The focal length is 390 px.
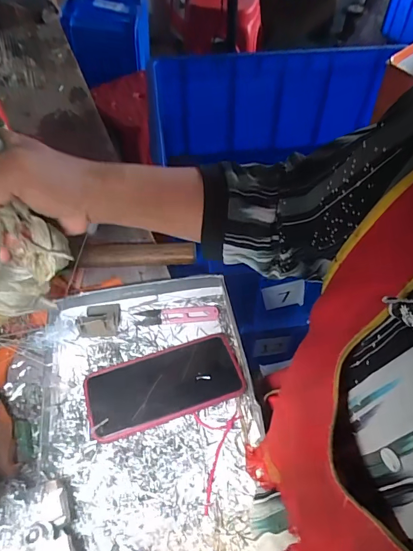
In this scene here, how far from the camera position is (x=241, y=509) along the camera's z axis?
34.7 cm

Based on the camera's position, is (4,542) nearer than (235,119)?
Yes

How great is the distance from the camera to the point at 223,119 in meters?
0.944

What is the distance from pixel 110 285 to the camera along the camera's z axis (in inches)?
20.71

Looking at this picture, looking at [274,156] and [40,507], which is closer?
[40,507]

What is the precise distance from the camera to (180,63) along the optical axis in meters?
0.827

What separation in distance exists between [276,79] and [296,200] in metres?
0.656

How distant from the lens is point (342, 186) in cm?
29.1

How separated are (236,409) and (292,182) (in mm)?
238

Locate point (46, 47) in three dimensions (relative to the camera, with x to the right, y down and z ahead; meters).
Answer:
(-0.373, -0.531, 0.965)

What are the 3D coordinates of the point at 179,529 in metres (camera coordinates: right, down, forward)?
(-0.023, 0.225, 0.337)

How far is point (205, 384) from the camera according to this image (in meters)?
0.409

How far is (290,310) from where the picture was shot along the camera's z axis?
95.8cm

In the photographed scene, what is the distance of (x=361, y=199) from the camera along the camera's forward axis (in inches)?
11.18

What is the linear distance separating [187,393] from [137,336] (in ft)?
0.338

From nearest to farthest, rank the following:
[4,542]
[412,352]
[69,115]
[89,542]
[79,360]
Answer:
[412,352] → [4,542] → [89,542] → [79,360] → [69,115]

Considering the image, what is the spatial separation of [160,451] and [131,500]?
0.049 meters

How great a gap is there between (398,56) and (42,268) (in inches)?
24.44

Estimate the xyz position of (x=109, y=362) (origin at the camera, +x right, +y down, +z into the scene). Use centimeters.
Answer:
(-10.9, 10.0, 44.4)

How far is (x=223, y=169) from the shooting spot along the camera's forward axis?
34.3 cm

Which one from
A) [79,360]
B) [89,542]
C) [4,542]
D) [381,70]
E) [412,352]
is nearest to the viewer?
[412,352]

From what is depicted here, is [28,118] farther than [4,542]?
Yes

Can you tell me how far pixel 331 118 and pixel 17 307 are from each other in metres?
0.923
